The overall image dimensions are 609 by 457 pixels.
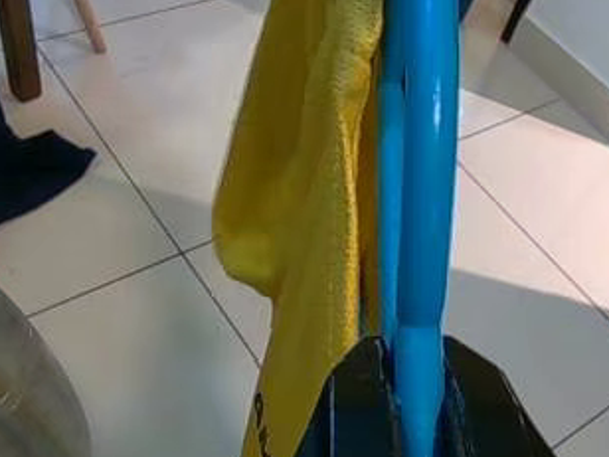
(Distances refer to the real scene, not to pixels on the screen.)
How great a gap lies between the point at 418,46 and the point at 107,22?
4.575ft

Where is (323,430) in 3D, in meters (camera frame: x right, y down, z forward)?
(0.002, 0.020, 0.079)

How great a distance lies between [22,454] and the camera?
0.534 metres

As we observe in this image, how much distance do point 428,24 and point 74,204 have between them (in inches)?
43.93

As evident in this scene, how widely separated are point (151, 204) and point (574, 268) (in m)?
0.642

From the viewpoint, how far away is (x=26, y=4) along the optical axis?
1.160 meters

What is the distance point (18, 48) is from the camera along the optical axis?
1202 mm

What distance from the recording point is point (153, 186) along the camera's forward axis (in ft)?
3.894

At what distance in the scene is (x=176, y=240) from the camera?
1.135 m

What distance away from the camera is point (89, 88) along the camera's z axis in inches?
51.09

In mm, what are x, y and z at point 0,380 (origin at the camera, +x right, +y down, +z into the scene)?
(-183, 92, 485)

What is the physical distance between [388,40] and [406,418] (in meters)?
0.044

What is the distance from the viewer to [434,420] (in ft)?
0.267

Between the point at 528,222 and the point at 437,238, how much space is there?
3.948ft

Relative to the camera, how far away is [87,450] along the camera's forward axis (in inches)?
23.45

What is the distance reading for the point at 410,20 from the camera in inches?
3.72

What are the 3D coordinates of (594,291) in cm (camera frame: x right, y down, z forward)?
(43.5, 9.4, 117.5)
